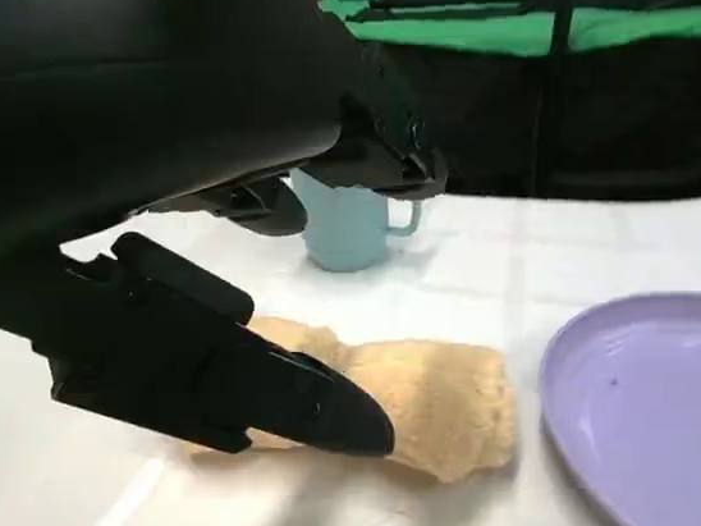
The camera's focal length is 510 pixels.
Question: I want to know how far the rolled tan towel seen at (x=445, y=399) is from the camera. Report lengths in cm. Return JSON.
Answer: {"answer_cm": 22.5}

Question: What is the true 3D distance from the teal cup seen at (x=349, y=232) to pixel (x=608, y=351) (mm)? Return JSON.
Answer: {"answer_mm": 201}

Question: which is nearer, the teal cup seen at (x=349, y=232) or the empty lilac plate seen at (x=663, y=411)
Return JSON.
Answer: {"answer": "empty lilac plate"}

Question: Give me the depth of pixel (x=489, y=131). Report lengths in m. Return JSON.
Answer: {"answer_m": 0.864}

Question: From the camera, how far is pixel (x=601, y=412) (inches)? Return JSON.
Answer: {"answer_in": 10.4}

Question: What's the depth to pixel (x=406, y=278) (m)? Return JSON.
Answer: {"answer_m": 0.408}

